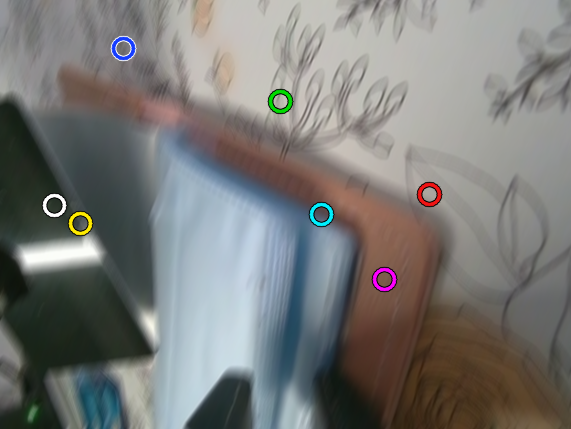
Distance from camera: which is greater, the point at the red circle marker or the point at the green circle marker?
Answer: the point at the green circle marker
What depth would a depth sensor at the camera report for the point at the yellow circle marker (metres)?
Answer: 0.138 m
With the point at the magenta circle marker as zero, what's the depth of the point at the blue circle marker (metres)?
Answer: 0.080 m
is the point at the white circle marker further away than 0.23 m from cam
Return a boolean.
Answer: false
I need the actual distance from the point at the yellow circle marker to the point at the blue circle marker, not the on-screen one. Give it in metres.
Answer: 0.063 m
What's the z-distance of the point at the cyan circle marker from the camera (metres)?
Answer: 0.091 m
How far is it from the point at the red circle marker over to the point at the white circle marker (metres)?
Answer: 0.108 m
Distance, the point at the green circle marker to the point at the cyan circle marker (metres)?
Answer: 0.026 m
